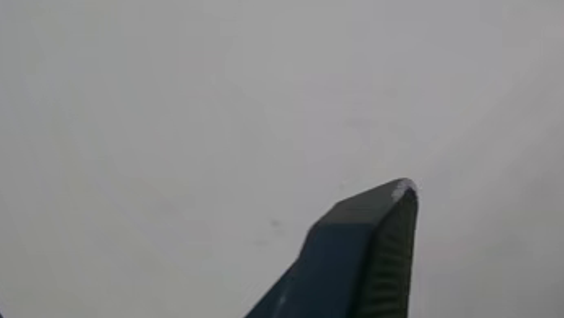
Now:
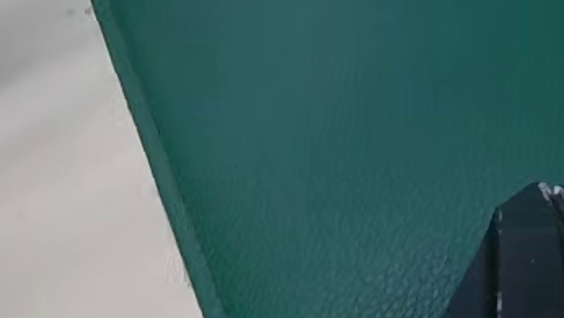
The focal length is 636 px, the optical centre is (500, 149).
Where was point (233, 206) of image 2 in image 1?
out of view
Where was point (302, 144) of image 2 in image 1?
out of view
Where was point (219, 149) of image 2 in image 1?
out of view
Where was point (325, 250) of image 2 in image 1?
out of view
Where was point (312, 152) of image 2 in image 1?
out of view
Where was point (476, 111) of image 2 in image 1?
out of view
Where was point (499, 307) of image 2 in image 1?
on the gripper
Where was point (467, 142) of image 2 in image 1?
out of view
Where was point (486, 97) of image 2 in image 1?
out of view
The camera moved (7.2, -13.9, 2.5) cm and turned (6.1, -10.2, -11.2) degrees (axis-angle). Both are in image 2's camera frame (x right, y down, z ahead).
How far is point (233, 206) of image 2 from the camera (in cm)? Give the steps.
In image 1: out of view, so can't triangulate
Depth: about 13.2 cm
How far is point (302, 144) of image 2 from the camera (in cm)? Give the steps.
In image 1: out of view, so can't triangulate
Depth: about 13.8 cm
